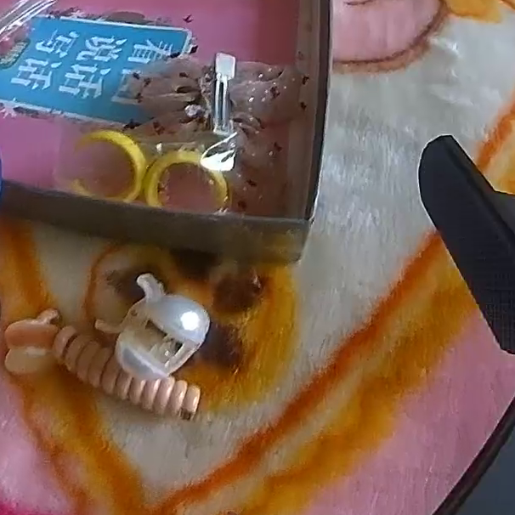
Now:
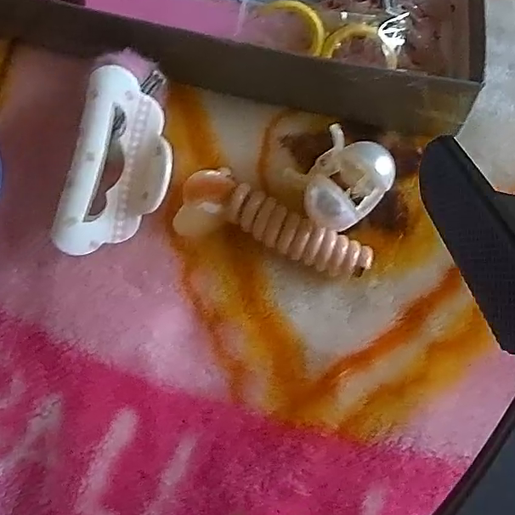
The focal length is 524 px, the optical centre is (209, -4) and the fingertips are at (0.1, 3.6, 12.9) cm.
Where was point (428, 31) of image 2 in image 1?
[267, 143]
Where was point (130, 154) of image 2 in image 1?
out of view
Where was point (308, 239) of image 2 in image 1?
[130, 381]
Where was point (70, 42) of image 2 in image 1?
out of view
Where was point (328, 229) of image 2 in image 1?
[145, 376]
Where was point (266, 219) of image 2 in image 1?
[88, 363]
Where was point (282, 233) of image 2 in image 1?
[105, 375]
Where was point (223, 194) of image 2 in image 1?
[45, 339]
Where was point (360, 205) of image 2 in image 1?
[168, 360]
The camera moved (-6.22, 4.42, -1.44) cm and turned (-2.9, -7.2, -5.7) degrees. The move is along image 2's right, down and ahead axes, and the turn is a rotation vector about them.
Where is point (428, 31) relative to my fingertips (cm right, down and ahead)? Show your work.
In image 1: (267, 143)
Lens distortion: too large to triangulate
Depth by eye ≈ 25.3 cm
Right of the camera ≈ 11.3 cm
Down from the camera ≈ 1.8 cm
From the fingertips = (right, down, depth) - fingertips = (11.3, 1.8, 25.3) - (0.1, 3.6, 12.9) = (11.2, -1.8, 12.4) cm
Would the fingertips close on that exact spot? no
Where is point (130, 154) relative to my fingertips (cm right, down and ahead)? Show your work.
In image 1: out of view, so can't triangulate
Depth by eye ≈ 19.3 cm
Right of the camera ≈ -3.1 cm
Down from the camera ≈ 6.0 cm
From the fingertips = (right, down, depth) - fingertips = (-3.1, 6.0, 19.3) - (0.1, 3.6, 12.9) = (-3.2, 2.4, 6.4) cm
Would the fingertips close on that exact spot? no
